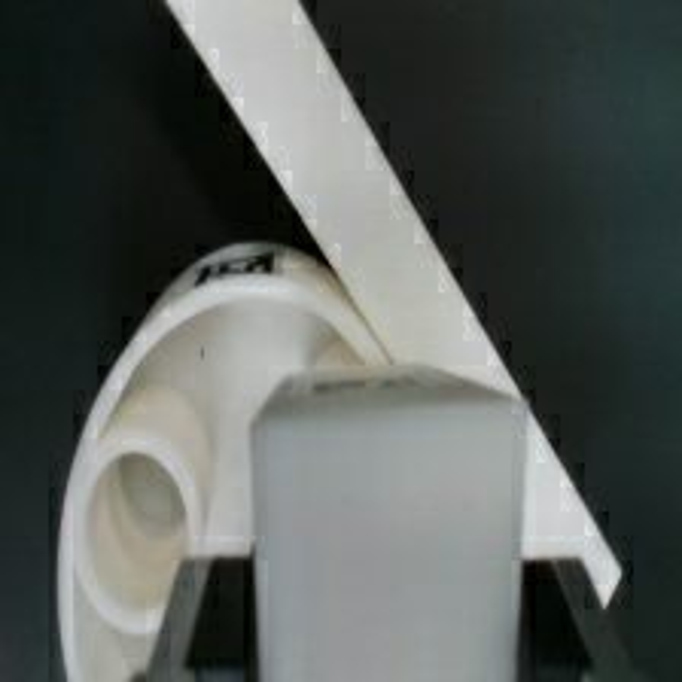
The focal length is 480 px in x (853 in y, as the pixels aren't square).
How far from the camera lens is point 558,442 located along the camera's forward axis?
0.181 meters

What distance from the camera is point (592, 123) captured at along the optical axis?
0.163 metres

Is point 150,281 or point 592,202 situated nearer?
point 150,281

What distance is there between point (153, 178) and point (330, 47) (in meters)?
0.057

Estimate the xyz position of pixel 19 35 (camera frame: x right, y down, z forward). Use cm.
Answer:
(-8.8, -4.6, 13.0)

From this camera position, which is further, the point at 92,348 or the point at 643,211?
the point at 643,211

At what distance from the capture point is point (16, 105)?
0.132m

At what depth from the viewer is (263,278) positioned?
122mm

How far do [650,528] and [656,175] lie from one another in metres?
0.081

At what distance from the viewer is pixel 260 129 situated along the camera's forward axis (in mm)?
116

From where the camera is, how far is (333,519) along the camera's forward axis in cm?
7.5

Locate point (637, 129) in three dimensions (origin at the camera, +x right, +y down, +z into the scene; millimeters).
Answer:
(101, -40, 167)

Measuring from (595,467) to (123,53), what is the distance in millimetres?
181

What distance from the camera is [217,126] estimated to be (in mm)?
142

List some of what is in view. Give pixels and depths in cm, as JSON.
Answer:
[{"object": "socket", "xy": [138, 519], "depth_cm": 15.3}, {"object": "seat", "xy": [184, 427], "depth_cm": 13.9}, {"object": "leg", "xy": [391, 519], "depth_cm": 7.6}]

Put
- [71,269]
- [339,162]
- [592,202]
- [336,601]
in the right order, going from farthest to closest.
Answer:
[592,202], [71,269], [339,162], [336,601]

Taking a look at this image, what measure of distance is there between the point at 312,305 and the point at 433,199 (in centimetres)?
5.4

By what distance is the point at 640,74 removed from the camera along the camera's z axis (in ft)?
0.537
